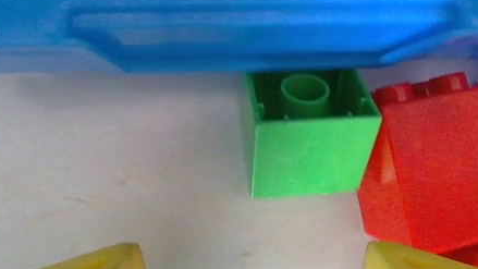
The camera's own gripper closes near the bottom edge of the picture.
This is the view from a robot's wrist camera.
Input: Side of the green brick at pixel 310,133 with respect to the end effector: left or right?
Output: Right.
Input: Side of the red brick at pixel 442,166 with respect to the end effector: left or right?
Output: Right.
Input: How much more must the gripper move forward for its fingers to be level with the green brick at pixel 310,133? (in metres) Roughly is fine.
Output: About 0.02 m.
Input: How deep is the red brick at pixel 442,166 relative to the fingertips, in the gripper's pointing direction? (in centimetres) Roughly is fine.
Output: About 2 cm.
